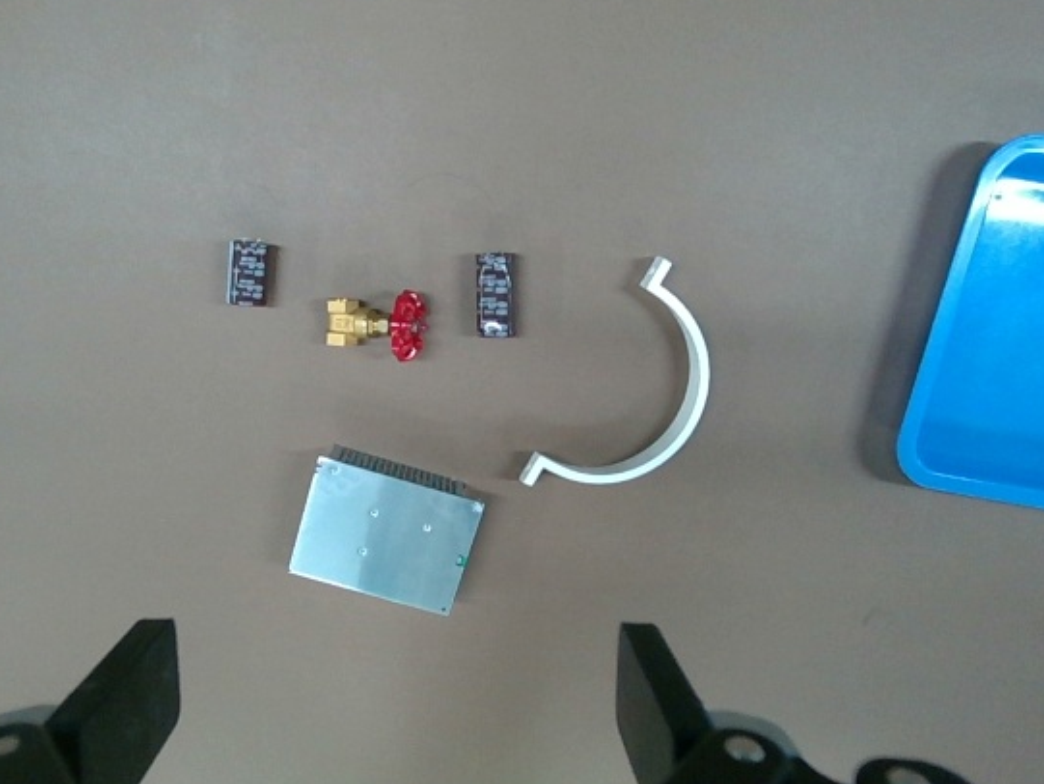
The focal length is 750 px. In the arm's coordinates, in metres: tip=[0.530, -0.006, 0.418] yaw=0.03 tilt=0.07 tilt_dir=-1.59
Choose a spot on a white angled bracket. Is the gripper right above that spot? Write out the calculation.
White angled bracket: at (666, 445)
Where the gripper would land: (433, 373)
Offset right in the image ~ 0.177 m
Offset up in the image ~ -0.055 m
Image right, in the arm's axes = (cos(yaw), sin(yaw)) = (cos(0.03), sin(0.03)) = (1.000, 0.030)
Image up, in the arm's axes = (-sin(yaw), cos(yaw)) = (-0.030, 1.000)
Move = offset right * image right + offset up * image up = 0.177 * (1.000, 0.030) + (-0.055) * (-0.030, 1.000) = (0.179, -0.050) m
Goal = tip + move = (0.530, -0.006) + (0.179, -0.050) = (0.709, -0.056) m
Length of the move = sqrt(0.179**2 + (-0.050)**2) = 0.186 m
Lined up (within 0.02 m)? 0.186 >= 0.02, so no
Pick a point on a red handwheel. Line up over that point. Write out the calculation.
Red handwheel: at (410, 306)
Where the gripper would land: (433, 373)
Offset right in the image ~ -0.014 m
Offset up in the image ~ 0.054 m
Image right, in the arm's axes = (cos(yaw), sin(yaw)) = (cos(0.03), sin(0.03)) = (1.000, 0.030)
Image up, in the arm's axes = (-sin(yaw), cos(yaw)) = (-0.030, 1.000)
Move = offset right * image right + offset up * image up = -0.014 * (1.000, 0.030) + 0.054 * (-0.030, 1.000) = (-0.016, 0.054) m
Goal = tip + move = (0.530, -0.006) + (-0.016, 0.054) = (0.514, 0.048) m
Length of the move = sqrt((-0.016)**2 + 0.054**2) = 0.056 m
Lined up before the move (within 0.02 m)? 0.056 >= 0.02, so no
